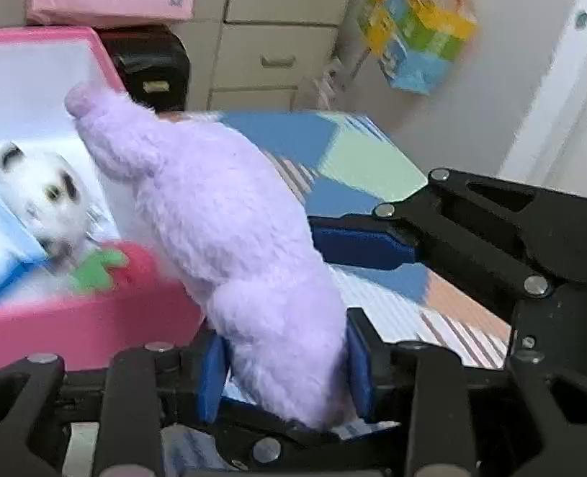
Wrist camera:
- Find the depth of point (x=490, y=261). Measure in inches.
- 6.2 in
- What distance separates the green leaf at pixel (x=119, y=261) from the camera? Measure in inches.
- 11.6 in
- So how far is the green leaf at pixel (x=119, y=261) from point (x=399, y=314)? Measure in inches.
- 8.3 in
